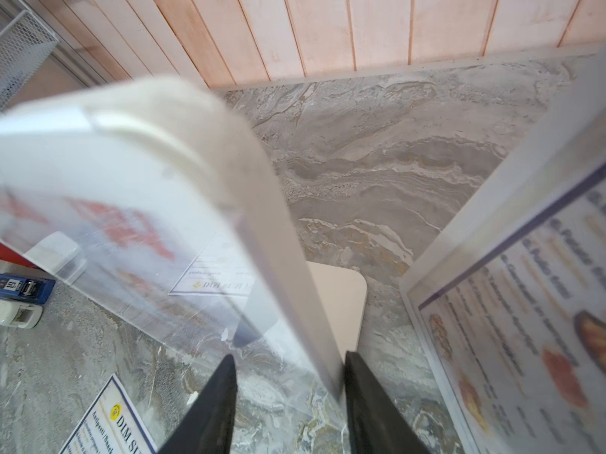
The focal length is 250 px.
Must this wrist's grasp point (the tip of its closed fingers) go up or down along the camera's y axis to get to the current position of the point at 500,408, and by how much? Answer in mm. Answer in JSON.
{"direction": "down", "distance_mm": 28}

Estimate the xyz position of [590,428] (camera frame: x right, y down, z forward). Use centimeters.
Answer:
(9.1, 5.9, 8.5)

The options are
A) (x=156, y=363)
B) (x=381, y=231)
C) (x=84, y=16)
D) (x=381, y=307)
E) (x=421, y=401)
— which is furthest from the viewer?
(x=84, y=16)

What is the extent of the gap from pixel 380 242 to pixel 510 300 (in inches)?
5.11

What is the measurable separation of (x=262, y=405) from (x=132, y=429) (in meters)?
0.138

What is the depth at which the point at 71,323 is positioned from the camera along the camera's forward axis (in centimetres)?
32.2

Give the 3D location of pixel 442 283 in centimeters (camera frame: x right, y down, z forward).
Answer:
(7.8, 3.0, 14.5)

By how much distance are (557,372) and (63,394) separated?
1.407ft

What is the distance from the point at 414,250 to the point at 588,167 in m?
0.154

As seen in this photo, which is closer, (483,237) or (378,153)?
(483,237)

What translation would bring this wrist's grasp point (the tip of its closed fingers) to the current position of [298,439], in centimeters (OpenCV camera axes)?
(-0.5, 9.8, 9.7)

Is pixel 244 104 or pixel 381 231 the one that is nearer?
pixel 381 231

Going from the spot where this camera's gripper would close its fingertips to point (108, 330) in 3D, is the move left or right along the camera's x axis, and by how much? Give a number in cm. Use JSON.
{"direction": "left", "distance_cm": 23.5}

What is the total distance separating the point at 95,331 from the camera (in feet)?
0.991

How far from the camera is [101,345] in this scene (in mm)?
291

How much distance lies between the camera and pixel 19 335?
34.6 centimetres

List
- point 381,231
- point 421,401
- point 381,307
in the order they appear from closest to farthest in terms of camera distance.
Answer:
point 421,401 → point 381,307 → point 381,231

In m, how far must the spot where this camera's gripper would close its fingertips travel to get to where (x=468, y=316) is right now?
0.088

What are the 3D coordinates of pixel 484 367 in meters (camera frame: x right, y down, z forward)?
(0.087, 0.063, 0.126)

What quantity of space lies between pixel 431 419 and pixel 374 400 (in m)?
0.149

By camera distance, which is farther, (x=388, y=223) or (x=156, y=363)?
(x=156, y=363)

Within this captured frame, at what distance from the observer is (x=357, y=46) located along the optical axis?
336 millimetres

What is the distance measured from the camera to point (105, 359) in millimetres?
280

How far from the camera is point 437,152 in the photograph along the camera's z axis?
248 mm

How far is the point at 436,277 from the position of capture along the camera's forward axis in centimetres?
14.9

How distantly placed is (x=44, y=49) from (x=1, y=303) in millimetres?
386

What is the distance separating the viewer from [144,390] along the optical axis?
0.816 feet
